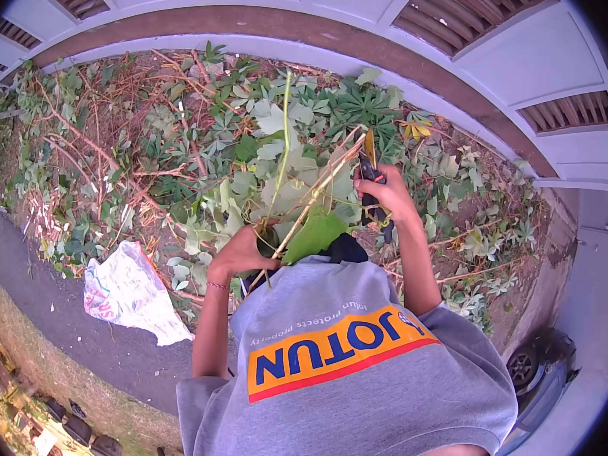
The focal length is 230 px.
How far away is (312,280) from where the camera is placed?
0.358 m

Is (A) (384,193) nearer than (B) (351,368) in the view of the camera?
No

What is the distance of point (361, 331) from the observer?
0.714 ft

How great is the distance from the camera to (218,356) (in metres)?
0.354

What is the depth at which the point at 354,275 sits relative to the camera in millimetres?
328

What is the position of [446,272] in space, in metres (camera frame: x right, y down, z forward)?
(1.139, 0.349, 1.585)

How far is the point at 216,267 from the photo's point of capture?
1.292 feet

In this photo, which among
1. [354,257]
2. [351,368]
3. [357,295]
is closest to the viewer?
[351,368]

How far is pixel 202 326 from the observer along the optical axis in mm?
363

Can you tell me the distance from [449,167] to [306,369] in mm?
1687

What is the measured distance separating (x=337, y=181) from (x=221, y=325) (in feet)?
1.053

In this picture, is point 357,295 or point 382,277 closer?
point 357,295

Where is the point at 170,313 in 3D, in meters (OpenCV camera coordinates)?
(-0.844, 0.547, 1.238)

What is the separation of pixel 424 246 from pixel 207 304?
0.384 metres

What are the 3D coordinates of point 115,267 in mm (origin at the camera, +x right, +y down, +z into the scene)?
(-1220, 255, 1142)

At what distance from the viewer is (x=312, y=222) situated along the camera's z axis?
37.6 cm

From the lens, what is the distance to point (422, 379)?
0.525ft

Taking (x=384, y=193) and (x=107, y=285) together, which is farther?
(x=107, y=285)

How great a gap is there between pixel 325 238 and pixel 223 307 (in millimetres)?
226

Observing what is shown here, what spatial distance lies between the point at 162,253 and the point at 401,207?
56.44 inches

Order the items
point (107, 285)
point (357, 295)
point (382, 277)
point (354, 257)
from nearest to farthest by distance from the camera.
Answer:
point (357, 295) < point (382, 277) < point (354, 257) < point (107, 285)

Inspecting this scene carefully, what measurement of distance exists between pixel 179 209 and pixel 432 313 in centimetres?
126.8

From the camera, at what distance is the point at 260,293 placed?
37.6 cm
